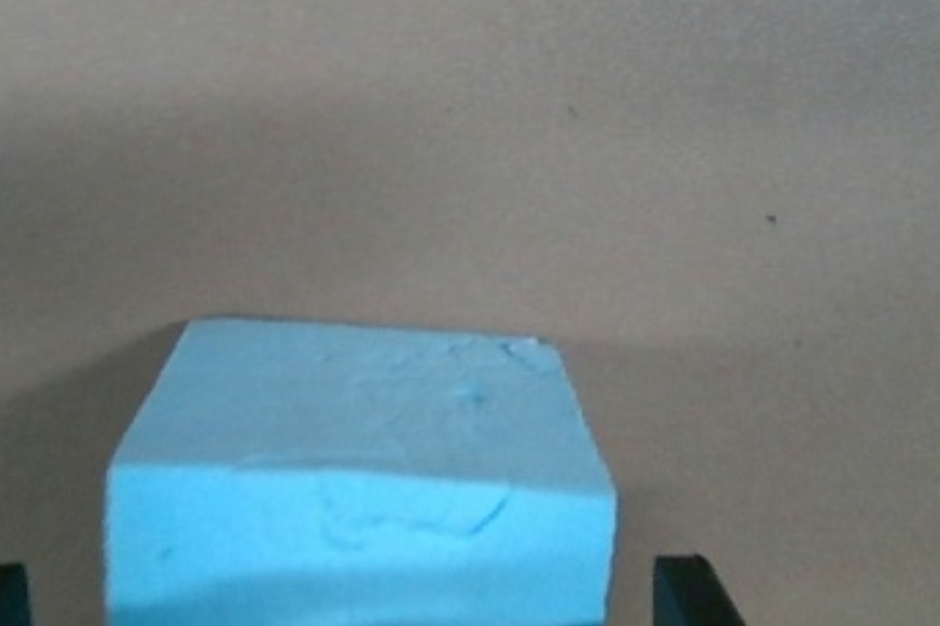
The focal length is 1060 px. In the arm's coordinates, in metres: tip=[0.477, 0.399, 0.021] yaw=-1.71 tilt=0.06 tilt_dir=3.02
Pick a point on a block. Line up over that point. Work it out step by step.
Block: at (362, 518)
Where the gripper would land: (344, 580)
Gap right in the image ~ 0.005 m
Gap up in the image ~ 0.028 m
Image right, in the arm's axes = (cos(yaw), sin(yaw)) = (cos(-1.71), sin(-1.71)) = (-0.139, -0.990)
Image up, in the arm's axes = (-sin(yaw), cos(yaw)) = (0.990, -0.139)
Move = gap right * image right + gap up * image up = 0.005 * (-0.139, -0.990) + 0.028 * (0.990, -0.139) = (0.027, -0.009) m
Target = tip + move = (0.477, 0.399) + (0.027, -0.009) = (0.504, 0.390) m
Length of the move = sqrt(0.027**2 + (-0.009)**2) = 0.028 m
Lined up before moving (within 0.02 m)? 0.028 >= 0.02, so no
